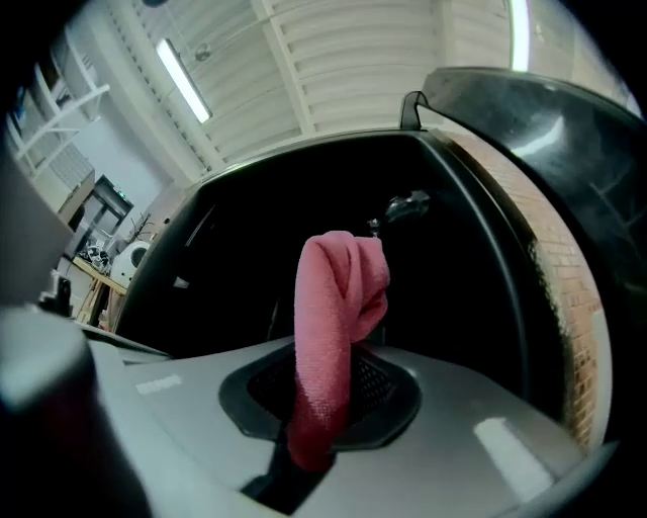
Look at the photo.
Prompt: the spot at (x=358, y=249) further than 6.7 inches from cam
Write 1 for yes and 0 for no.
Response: 0

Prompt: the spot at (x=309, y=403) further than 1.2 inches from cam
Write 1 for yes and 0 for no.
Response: 1

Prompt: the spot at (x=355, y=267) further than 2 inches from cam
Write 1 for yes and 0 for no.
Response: 1

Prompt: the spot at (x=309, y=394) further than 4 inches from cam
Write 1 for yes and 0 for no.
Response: 0

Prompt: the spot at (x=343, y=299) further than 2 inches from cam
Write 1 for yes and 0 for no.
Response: 1

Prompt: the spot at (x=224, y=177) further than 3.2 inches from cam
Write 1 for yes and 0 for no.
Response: 1

